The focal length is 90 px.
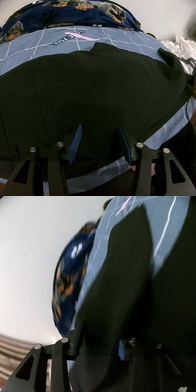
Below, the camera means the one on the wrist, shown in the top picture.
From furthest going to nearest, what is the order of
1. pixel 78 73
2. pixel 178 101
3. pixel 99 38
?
pixel 99 38 → pixel 178 101 → pixel 78 73

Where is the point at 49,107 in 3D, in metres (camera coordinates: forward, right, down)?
(0.109, -0.063, 0.012)

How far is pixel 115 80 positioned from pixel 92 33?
245 millimetres

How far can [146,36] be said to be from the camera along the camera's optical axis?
0.484m

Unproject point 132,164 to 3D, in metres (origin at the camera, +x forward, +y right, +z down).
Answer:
(0.060, 0.028, 0.054)

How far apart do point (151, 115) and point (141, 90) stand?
0.053 m

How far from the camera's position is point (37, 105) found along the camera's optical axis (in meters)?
0.105

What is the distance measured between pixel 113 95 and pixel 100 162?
0.099 metres

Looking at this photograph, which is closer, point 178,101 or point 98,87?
point 98,87

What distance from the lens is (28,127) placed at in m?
0.091

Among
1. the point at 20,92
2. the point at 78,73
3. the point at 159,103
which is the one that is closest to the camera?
the point at 20,92

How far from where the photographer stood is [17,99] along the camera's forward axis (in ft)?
0.312

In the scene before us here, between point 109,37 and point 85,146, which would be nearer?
point 85,146

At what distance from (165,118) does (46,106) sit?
8.61 inches

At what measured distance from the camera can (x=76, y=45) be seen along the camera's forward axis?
0.735 ft

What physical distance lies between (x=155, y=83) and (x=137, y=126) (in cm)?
12.9

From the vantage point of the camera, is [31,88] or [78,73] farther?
[78,73]

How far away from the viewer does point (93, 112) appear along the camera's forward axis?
4.93 inches

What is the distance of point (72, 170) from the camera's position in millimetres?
84

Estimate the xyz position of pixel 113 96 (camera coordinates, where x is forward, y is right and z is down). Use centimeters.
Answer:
(14.6, 2.4, -0.3)

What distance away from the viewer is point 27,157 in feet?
0.161

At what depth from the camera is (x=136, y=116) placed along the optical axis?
0.144 meters

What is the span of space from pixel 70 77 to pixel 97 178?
0.148 meters
